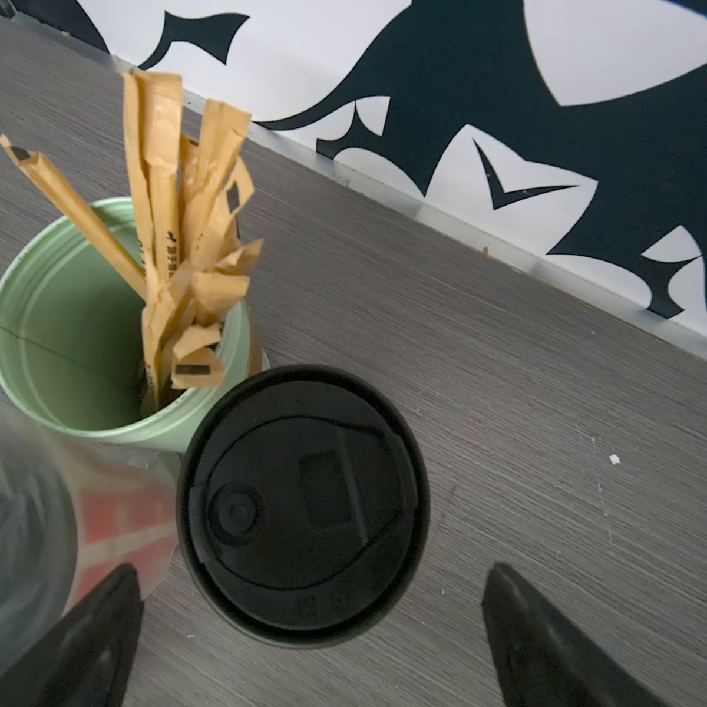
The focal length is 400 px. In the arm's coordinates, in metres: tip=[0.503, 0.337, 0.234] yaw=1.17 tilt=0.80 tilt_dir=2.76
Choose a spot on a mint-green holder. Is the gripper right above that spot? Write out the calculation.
Mint-green holder: pixel (50, 343)
Where the gripper would land: (322, 568)
Gap right in the image: about -0.138 m
Gap up in the image: about 0.087 m
Image right, in the arm's axes = (cos(yaw), sin(yaw)) = (cos(1.17), sin(1.17)) = (0.390, 0.921)
Image up, in the arm's axes = (-sin(yaw), cos(yaw)) = (-0.921, 0.390)
Move = gap right * image right + gap up * image up = -0.138 * (0.390, 0.921) + 0.087 * (-0.921, 0.390) = (-0.134, -0.093) m
Target = tip + move = (0.503, 0.337) + (-0.134, -0.093) = (0.369, 0.244) m
Length of the move = sqrt((-0.134)^2 + (-0.093)^2) = 0.163 m
Lined up (within 0.02 m)? 0.163 >= 0.02, so no
